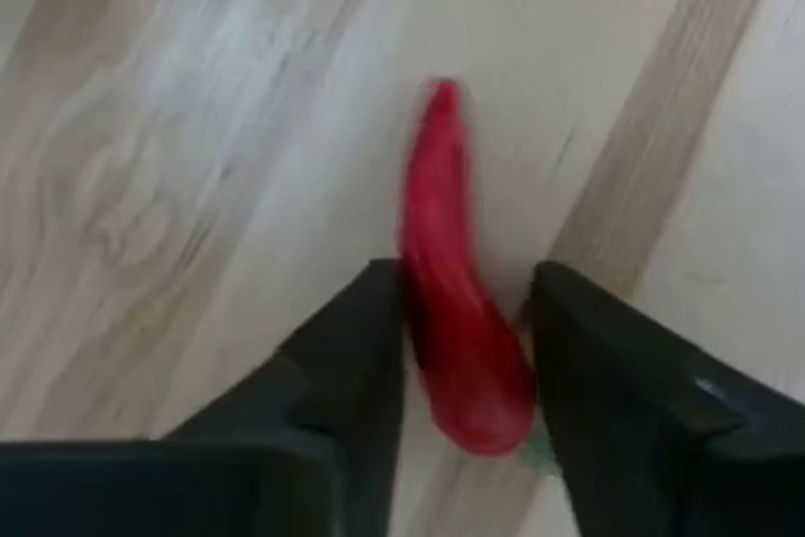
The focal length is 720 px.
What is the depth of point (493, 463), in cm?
11.1
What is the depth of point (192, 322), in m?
0.11
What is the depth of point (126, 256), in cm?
11.3
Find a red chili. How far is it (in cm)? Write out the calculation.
Pixel: (476, 373)
Edges: (415, 139), (497, 454)
Size in pixels = √((497 − 415)² + (454 − 139)²) = 325 px
Real size ≈ 4.8 cm
Distance from the camera = focal length × real size / size in pixels = 720 × 4.8 / 325 = 10.6 cm
